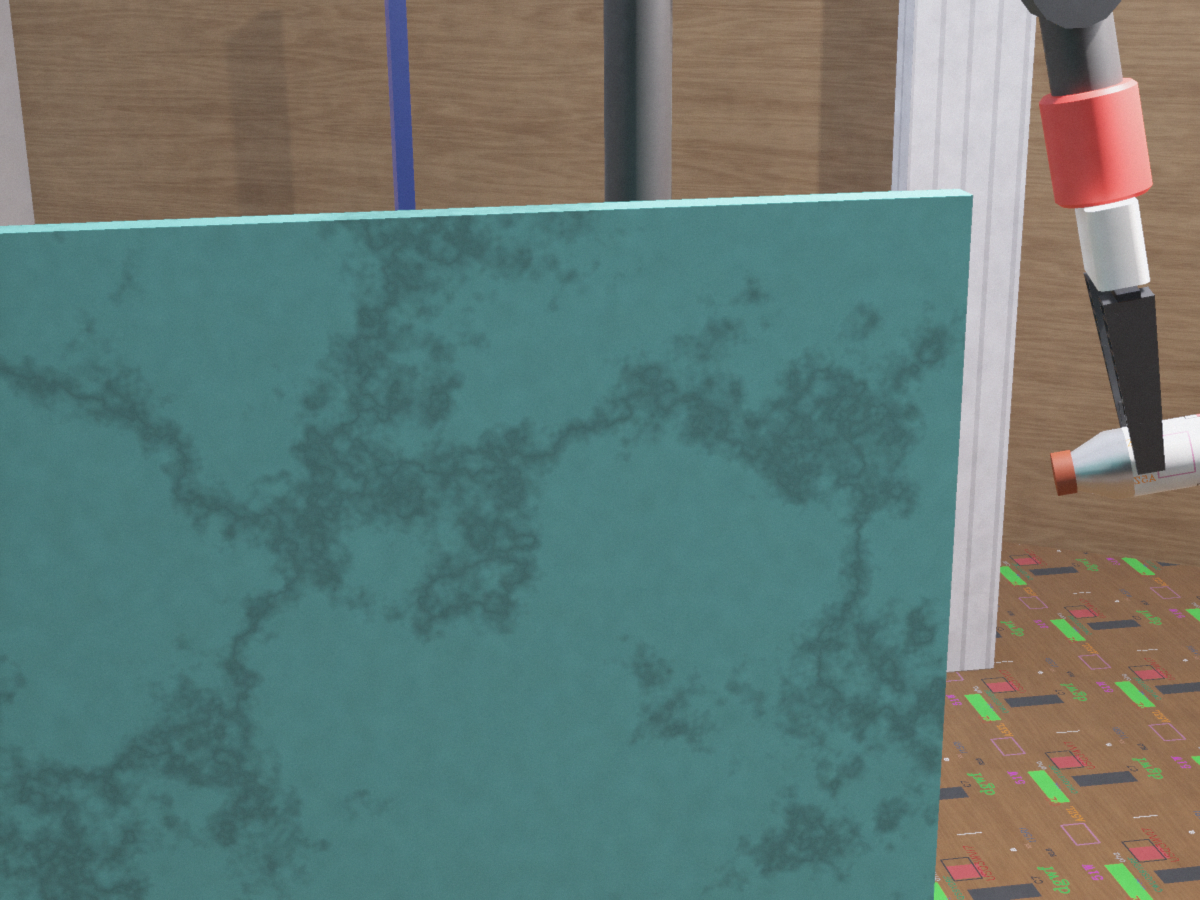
* **camera proximity pixel (596, 186) vs the bottle @ (1117, 465):** The bottle @ (1117, 465)
* **distance between the bottle @ (1117, 465) and pixel (596, 186):** 3.19 m
* **depth at pixel (842, 33):** 3.86 m
* **depth of pixel (1151, 445):** 1.10 m
* **pixel (356, 183) camera distance:** 4.50 m
